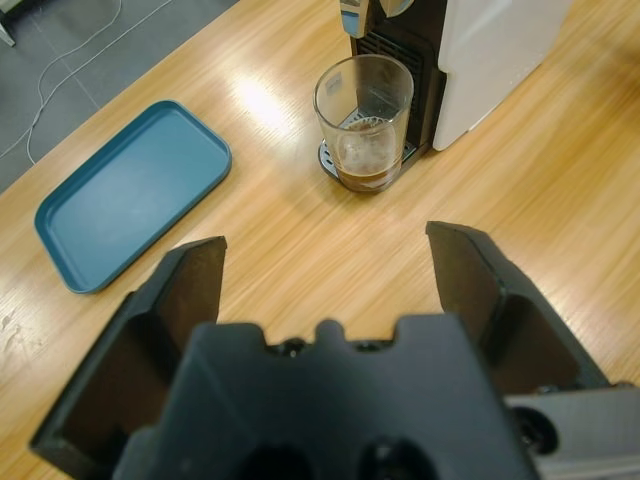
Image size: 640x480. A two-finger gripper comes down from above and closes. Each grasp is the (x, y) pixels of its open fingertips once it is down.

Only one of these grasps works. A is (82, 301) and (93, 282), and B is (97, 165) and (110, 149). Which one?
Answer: A

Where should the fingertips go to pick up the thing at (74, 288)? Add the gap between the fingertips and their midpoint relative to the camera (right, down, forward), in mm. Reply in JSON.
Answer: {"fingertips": [[177, 203], [201, 214]], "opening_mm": 37, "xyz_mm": [-157, -57, 339]}

